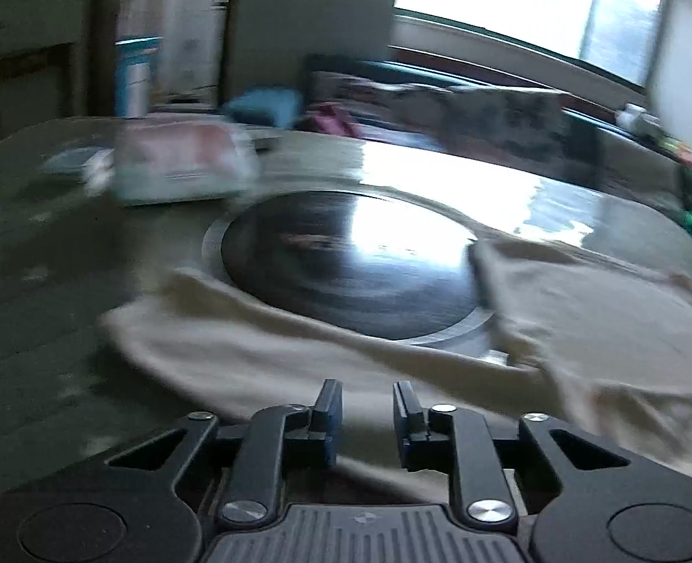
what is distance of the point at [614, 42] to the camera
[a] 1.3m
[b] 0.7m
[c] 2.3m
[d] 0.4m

[c]

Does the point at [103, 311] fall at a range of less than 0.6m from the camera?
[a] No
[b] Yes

[b]

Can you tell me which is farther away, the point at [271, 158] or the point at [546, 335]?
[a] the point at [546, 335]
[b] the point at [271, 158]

[b]

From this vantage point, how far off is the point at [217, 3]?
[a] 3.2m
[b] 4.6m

[a]

